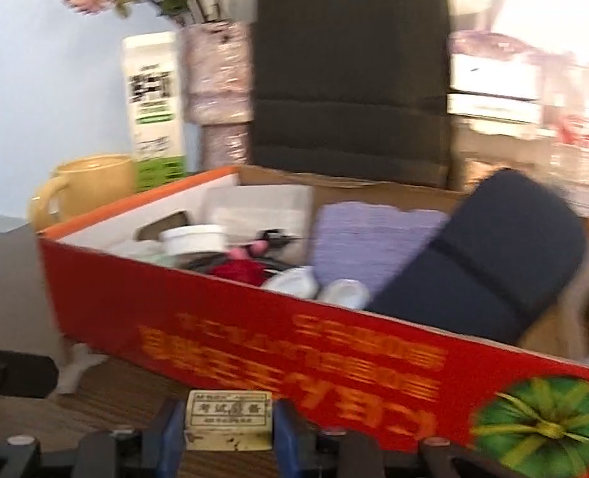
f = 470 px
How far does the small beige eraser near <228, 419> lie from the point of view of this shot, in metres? Somewhere near 0.119 meters.
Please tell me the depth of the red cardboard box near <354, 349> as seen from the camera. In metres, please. Approximately 0.178 meters.
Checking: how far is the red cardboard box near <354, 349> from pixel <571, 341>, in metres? About 0.179 meters.
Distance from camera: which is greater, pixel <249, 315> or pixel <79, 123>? Pixel <79, 123>, by depth.
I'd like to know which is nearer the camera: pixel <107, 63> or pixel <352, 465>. Should be pixel <352, 465>.
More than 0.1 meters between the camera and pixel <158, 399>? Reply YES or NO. YES
